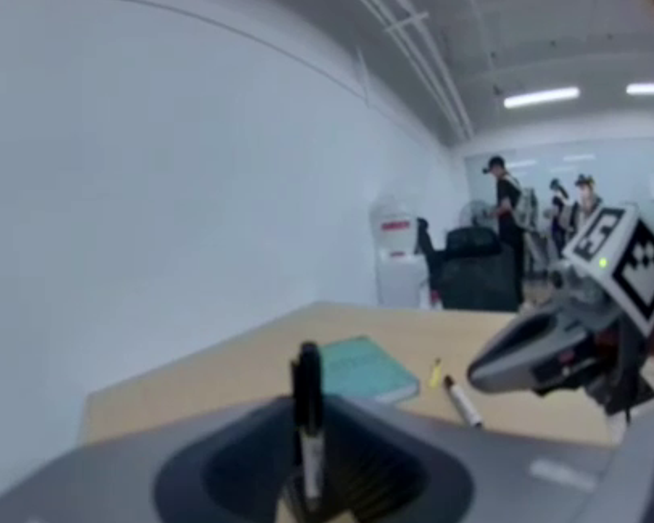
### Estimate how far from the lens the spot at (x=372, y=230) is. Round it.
Approximately 168 centimeters

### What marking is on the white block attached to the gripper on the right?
It has black-and-white square patterns, like printed tracking markers.

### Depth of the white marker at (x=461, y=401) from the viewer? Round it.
Approximately 35 centimeters

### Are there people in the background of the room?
Yes, a few people are standing at the far end of the room.

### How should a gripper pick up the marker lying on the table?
Grip it gently across its barrel.

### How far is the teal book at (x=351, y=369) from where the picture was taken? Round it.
Approximately 47 centimeters

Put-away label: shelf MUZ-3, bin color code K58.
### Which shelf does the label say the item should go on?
Shelf MUZ-3

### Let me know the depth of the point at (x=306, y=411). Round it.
Approximately 10 centimeters

